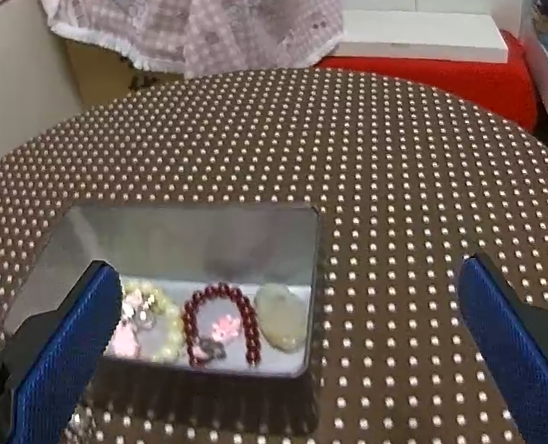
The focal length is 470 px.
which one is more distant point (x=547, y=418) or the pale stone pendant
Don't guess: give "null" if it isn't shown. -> The pale stone pendant
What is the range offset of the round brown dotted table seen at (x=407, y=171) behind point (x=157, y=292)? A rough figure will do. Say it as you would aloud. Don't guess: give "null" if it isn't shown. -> Seven centimetres
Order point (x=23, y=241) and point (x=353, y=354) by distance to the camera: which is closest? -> Point (x=353, y=354)
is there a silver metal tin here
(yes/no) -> Yes
